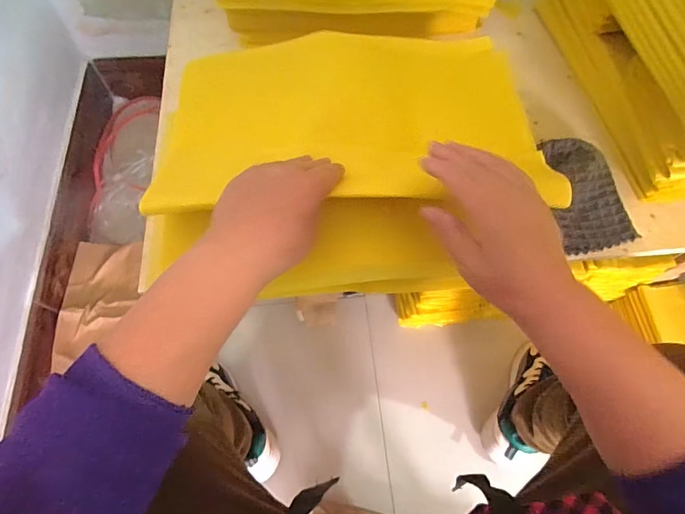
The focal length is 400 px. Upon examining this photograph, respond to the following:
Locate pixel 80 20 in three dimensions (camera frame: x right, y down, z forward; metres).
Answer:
(-0.587, -0.529, 0.907)

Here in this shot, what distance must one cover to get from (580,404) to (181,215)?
36.2cm

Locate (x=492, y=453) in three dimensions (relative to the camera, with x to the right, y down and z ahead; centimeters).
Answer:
(26.9, 35.4, 72.4)

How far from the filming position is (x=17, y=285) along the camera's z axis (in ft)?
2.27

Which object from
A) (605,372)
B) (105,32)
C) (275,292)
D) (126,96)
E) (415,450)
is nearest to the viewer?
(605,372)

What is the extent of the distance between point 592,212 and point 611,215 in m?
0.02

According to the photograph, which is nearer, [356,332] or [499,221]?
[499,221]

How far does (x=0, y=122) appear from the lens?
0.71m

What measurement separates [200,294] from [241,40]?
0.49 m

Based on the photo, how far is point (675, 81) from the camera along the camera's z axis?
360 millimetres

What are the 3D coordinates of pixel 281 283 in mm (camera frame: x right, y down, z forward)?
(-53, 23, 353)

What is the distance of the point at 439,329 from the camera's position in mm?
818

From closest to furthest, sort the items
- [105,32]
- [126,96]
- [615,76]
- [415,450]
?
[615,76], [415,450], [105,32], [126,96]

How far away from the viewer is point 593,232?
462 millimetres

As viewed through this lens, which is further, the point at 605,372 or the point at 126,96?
the point at 126,96

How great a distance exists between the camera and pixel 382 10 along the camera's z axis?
0.59 metres

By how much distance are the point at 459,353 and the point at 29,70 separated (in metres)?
1.01

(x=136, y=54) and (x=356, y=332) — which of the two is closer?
(x=356, y=332)

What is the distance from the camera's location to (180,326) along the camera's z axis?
0.807 ft

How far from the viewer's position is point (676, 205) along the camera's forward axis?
488mm

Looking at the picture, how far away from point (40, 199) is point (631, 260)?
1106mm

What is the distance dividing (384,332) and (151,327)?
62.1cm

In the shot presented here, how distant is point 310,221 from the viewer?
0.29 meters
